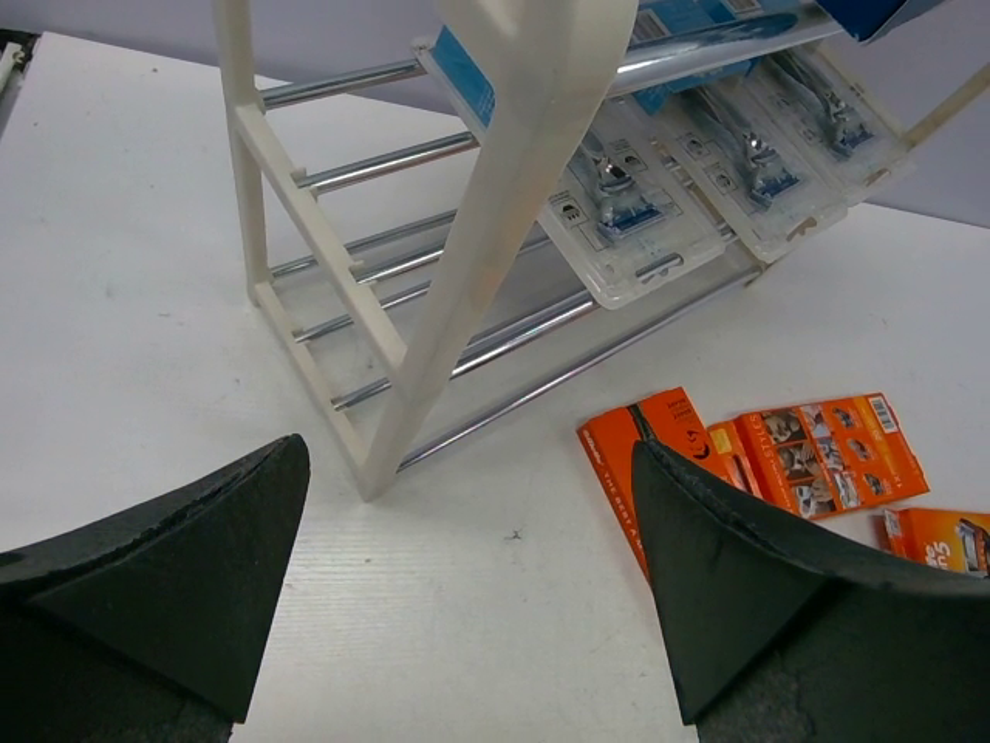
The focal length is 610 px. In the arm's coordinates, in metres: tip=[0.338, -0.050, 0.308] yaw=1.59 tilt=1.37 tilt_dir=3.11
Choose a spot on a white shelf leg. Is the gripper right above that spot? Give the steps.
White shelf leg: pixel (576, 39)
Where the gripper would land: (360, 599)
Error right in the image ≈ 0.000 m
Error up in the image ≈ 0.059 m
Image right, in the arm's axes = (cos(yaw), sin(yaw)) = (cos(1.59), sin(1.59)) = (-0.019, 1.000)
Image up, in the arm's axes = (-sin(yaw), cos(yaw)) = (-1.000, -0.019)
Move = error right × image right + error up × image up = 0.000 × (-0.019, 1.000) + 0.059 × (-1.000, -0.019) = (-0.059, -0.001) m
Target = tip + move = (0.338, -0.050) + (-0.059, -0.001) = (0.279, -0.051) m
Distance to move = √((-0.059)² + (-0.001)²) = 0.059 m
Lined up (within 0.02 m)? 0.059 ≥ 0.02, so no
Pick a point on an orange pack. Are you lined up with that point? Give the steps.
Orange pack: pixel (665, 417)
Where the gripper would land: (360, 599)
Error right in the image ≈ 0.228 m
Error up in the image ≈ 0.152 m
Image right, in the arm's axes = (cos(yaw), sin(yaw)) = (cos(1.59), sin(1.59)) = (-0.019, 1.000)
Image up, in the arm's axes = (-sin(yaw), cos(yaw)) = (-1.000, -0.019)
Move = error right × image right + error up × image up = 0.228 × (-0.019, 1.000) + 0.152 × (-1.000, -0.019) = (-0.156, 0.225) m
Target = tip + move = (0.338, -0.050) + (-0.156, 0.225) = (0.182, 0.175) m
Distance to move = √((-0.156)² + 0.225²) = 0.274 m
Lined up (within 0.02 m)? 0.274 ≥ 0.02, so no
